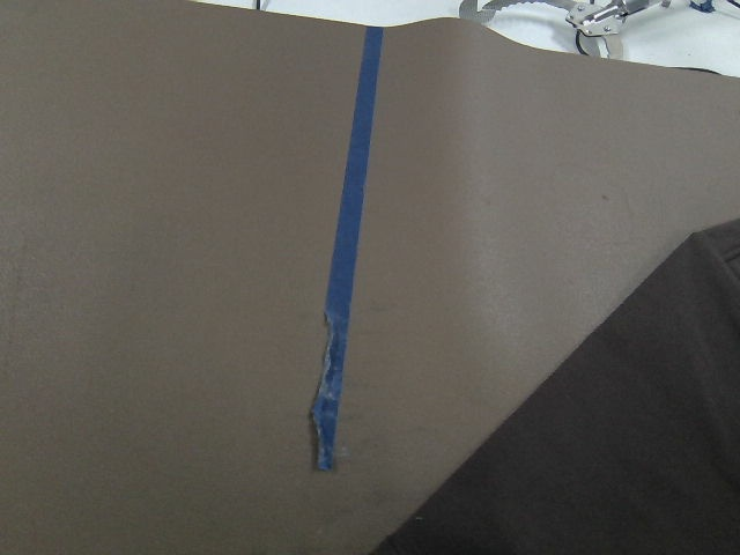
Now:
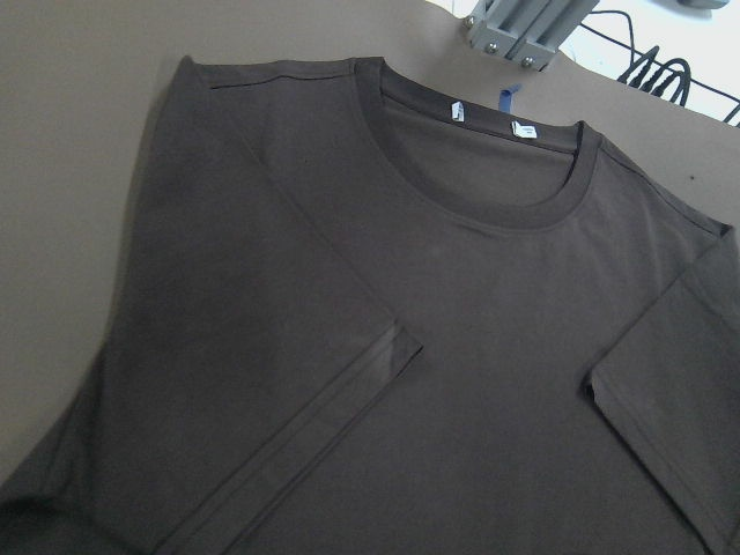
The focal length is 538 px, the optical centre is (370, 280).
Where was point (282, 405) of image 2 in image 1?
out of view
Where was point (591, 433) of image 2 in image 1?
out of view
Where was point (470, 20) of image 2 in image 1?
out of view
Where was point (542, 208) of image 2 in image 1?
out of view
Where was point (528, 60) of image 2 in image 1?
out of view
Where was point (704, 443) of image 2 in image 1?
out of view
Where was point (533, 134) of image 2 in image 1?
out of view
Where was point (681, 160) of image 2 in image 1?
out of view
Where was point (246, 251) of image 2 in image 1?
out of view
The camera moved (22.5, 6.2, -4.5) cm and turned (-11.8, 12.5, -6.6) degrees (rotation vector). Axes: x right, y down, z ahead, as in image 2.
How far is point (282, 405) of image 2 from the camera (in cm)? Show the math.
Same point in image 1: out of view, so can't triangulate
Estimated depth ≈ 27.4 cm
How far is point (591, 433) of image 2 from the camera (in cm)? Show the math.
Same point in image 1: out of view, so can't triangulate
Estimated depth ≈ 33.2 cm
